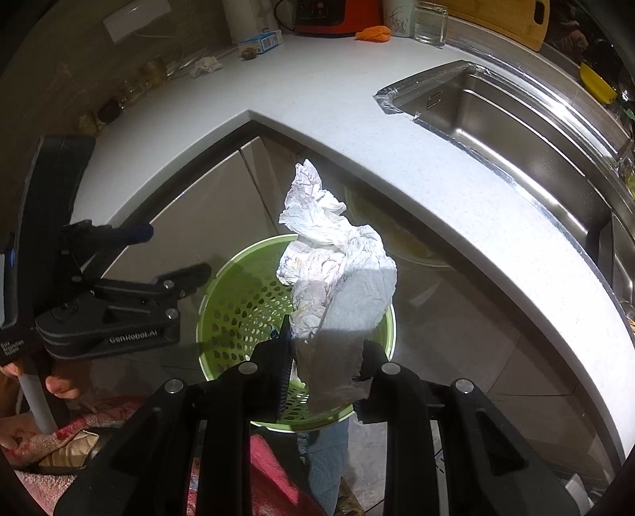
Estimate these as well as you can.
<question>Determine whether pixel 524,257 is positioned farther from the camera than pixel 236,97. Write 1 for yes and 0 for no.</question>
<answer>0</answer>
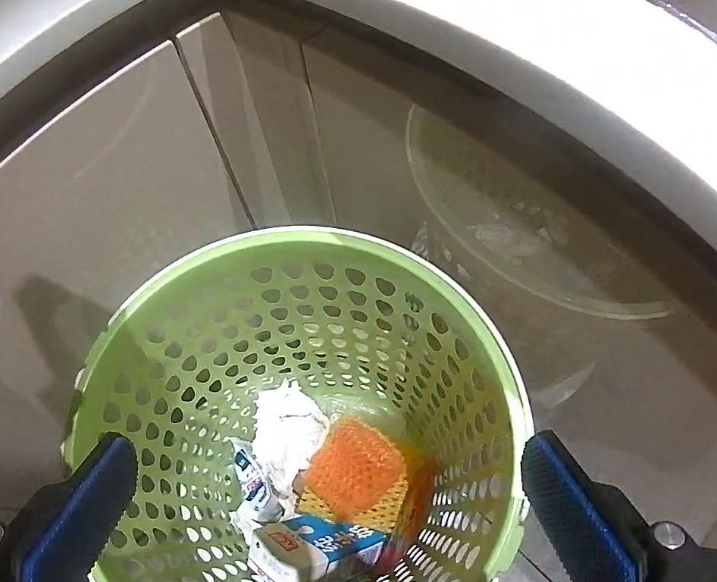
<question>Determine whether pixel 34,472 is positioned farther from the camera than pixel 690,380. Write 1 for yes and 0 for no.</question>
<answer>1</answer>
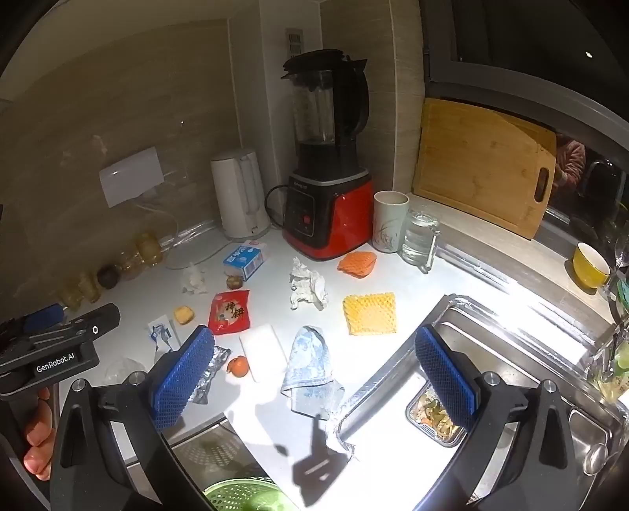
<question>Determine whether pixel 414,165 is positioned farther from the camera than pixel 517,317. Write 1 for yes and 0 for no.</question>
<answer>1</answer>
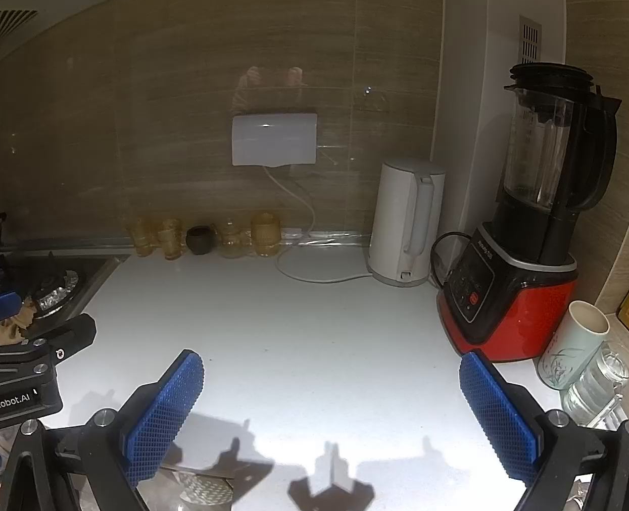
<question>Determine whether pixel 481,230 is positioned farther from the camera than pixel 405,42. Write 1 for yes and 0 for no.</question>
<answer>0</answer>
